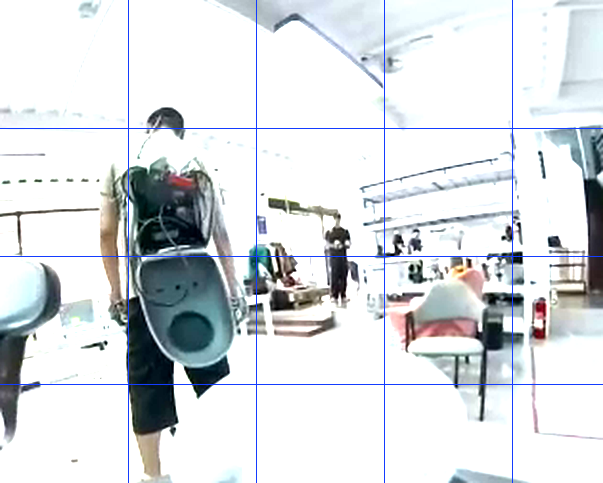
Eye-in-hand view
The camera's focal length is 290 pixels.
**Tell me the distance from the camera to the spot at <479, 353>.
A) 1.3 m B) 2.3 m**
A)

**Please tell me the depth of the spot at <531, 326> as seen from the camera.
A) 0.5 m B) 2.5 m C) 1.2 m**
B)

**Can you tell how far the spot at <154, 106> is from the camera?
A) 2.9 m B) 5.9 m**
A)

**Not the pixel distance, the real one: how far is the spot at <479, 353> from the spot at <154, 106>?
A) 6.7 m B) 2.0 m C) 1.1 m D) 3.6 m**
D)

